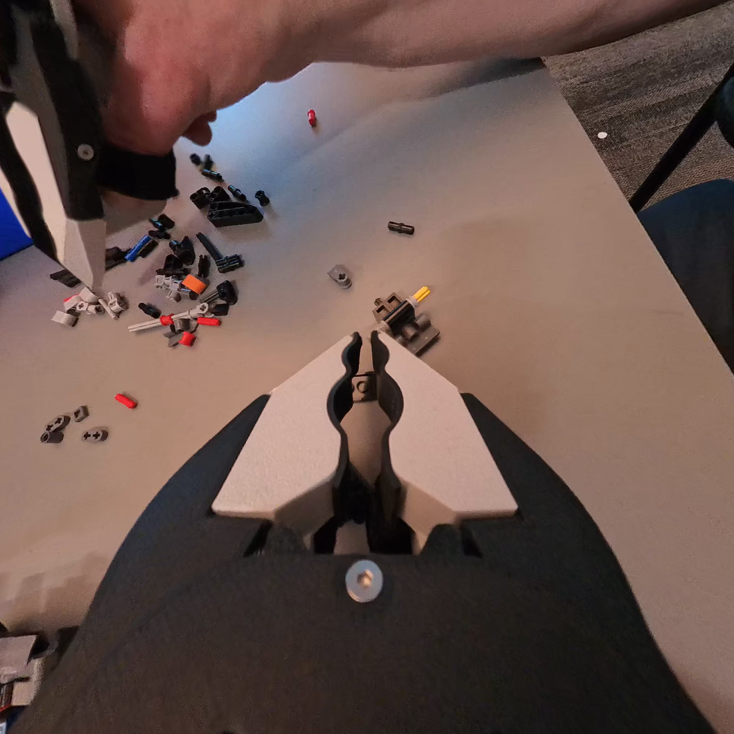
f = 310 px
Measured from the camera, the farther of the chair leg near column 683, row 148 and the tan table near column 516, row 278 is the chair leg.
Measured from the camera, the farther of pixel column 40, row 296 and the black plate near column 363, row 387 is pixel column 40, row 296.
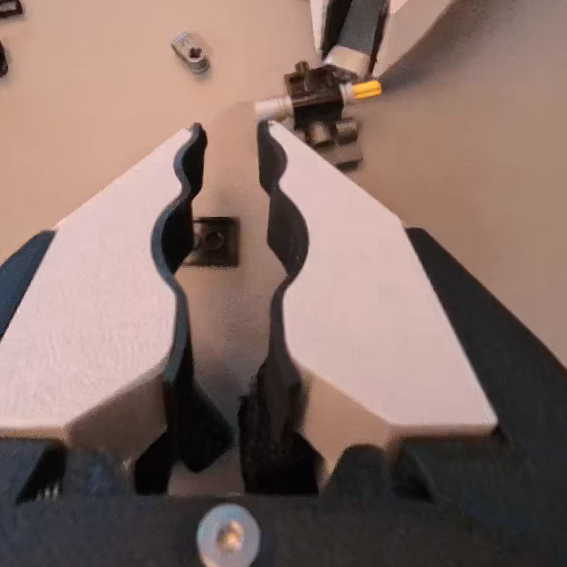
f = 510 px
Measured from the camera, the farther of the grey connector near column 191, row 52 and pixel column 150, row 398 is the grey connector near column 191, row 52.
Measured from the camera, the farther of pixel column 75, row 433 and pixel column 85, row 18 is pixel column 85, row 18.
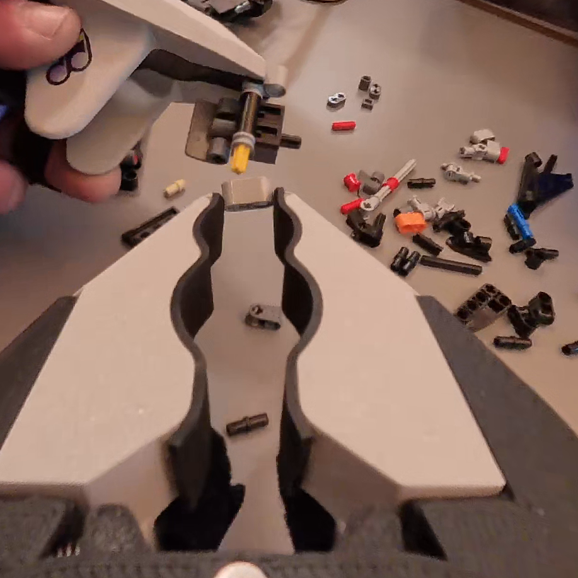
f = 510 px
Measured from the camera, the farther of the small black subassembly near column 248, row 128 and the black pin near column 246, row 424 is the black pin.
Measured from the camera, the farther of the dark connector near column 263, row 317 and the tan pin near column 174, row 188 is the tan pin.
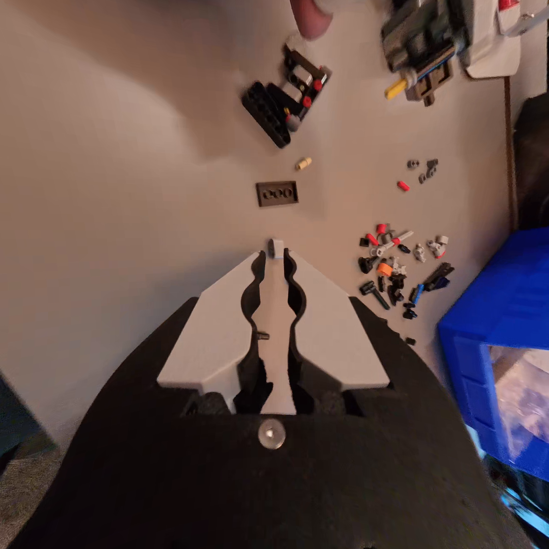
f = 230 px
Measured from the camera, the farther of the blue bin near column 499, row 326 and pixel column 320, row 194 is the blue bin near column 499, row 326.
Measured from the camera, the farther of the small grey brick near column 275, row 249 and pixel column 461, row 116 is pixel column 461, row 116.
